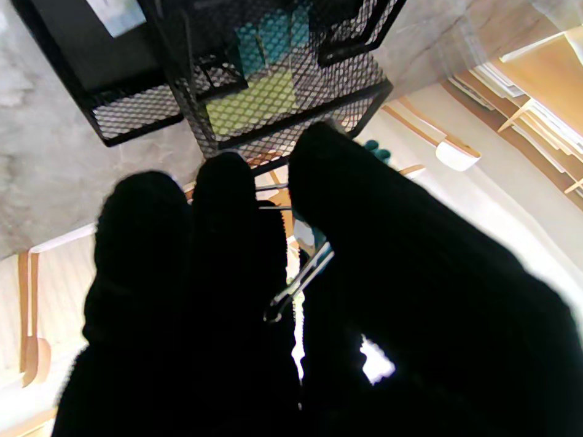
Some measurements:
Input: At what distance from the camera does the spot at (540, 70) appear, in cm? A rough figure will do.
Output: Roughly 56 cm.
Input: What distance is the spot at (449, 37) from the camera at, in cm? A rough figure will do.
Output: Looks like 40 cm.
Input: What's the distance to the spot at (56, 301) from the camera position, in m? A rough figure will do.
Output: The camera is 0.34 m from the spot at (56, 301).
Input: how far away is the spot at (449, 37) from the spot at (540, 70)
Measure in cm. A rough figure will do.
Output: ~27 cm
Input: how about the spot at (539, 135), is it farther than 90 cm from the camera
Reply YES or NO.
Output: NO
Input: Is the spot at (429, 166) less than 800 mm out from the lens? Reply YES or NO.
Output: YES
